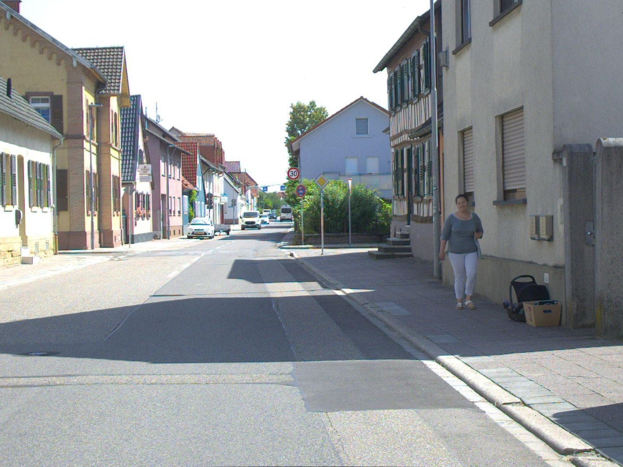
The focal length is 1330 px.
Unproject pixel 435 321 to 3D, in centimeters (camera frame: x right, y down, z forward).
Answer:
(163, 115, 1749)

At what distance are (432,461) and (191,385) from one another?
4.10 meters

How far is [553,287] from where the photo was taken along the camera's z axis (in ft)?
54.6

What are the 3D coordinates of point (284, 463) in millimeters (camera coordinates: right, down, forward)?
(-163, 1383, 8082)

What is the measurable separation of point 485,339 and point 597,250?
5.38 ft

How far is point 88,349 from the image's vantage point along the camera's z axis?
14.9m

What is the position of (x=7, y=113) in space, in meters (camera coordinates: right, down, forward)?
(-8.64, -3.38, 37.88)

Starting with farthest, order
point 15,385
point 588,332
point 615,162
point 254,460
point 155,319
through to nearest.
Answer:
1. point 155,319
2. point 588,332
3. point 615,162
4. point 15,385
5. point 254,460

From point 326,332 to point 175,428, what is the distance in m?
7.31

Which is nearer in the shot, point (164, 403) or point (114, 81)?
point (164, 403)

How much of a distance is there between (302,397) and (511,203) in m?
9.55

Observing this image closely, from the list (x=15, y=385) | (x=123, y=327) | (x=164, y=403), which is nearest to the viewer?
(x=164, y=403)

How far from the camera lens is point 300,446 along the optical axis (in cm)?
873

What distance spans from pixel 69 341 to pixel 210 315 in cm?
412

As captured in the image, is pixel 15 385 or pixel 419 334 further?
pixel 419 334

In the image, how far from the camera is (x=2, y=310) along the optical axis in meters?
21.2

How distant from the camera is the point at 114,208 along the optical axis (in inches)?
2584

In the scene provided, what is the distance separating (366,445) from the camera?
28.6 ft

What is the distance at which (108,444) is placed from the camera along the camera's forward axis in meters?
8.78

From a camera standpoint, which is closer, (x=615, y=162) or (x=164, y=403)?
(x=164, y=403)

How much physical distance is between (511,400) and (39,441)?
3.69 metres

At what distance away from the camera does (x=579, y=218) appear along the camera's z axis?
49.8 ft

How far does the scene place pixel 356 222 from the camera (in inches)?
2508
